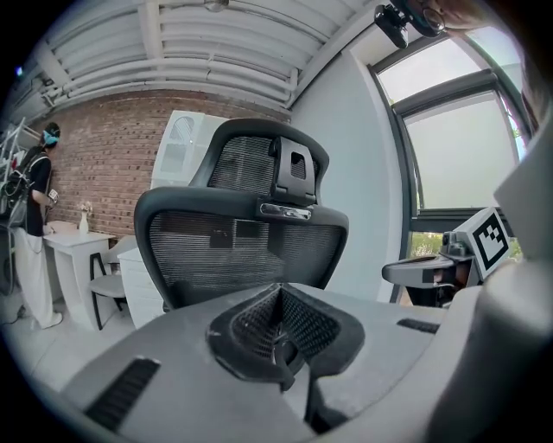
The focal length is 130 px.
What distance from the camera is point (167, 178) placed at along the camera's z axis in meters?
0.813

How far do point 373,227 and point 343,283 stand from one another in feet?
1.296

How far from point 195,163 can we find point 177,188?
3.234 feet

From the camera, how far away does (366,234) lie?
2.093 feet

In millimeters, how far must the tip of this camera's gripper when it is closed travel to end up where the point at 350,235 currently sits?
767

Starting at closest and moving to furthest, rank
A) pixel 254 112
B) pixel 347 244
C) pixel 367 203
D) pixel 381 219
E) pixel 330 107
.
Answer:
pixel 381 219 < pixel 367 203 < pixel 347 244 < pixel 330 107 < pixel 254 112

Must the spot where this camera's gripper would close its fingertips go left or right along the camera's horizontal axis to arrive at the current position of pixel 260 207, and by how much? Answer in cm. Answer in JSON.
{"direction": "left", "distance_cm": 3.3}

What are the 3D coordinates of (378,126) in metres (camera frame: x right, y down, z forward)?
(0.589, -0.543, 0.549)

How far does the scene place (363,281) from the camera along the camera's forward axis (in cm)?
61.3

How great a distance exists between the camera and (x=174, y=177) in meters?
0.838

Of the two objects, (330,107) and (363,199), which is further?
(330,107)

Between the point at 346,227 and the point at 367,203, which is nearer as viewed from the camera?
the point at 346,227

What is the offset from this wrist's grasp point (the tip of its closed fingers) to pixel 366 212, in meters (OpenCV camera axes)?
(0.489, -0.095, 0.537)

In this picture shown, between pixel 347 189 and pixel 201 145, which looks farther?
pixel 201 145

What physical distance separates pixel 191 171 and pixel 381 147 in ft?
4.288

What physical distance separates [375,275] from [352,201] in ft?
1.468

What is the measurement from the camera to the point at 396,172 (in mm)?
593

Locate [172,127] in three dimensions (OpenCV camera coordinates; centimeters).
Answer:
(-89.2, -78.3, 78.8)

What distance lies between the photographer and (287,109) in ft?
5.139

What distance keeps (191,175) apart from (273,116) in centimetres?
138.6

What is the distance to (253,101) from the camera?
1381 millimetres

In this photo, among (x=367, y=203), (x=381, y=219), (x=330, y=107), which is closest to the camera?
(x=381, y=219)

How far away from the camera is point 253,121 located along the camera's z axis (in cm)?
21.6

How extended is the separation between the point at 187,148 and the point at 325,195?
117.2 centimetres

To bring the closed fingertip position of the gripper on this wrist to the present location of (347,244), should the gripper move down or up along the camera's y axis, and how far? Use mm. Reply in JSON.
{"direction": "down", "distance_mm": 99}

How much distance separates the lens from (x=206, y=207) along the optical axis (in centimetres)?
18.9

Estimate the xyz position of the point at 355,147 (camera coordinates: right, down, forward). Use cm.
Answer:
(50.9, -47.4, 71.7)
